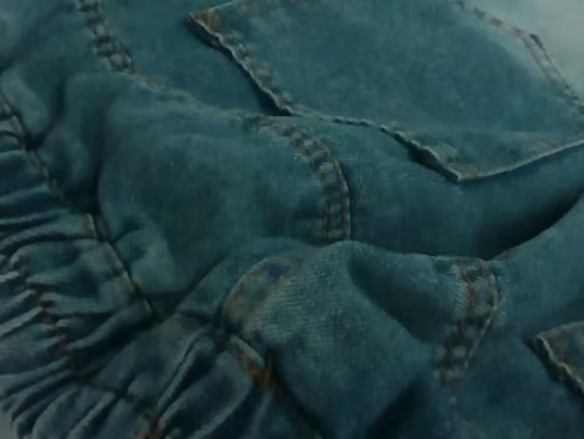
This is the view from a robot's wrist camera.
Input: how far is point (349, 137) from point (519, 433) in real life
I need it in centimeters. Answer in JSON.
Output: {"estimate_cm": 9.5}
Input: Please verify whether the lens is less than 49 cm from point (349, 137). Answer in JSON.
Output: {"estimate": true}
Input: how much farther is point (202, 94) compared to point (24, 159)
I need it in centimeters. Answer in JSON.
Output: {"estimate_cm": 4.8}
Input: Which is farther out, point (349, 79) or point (519, 433)? Answer in JSON.
Output: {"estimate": "point (349, 79)"}
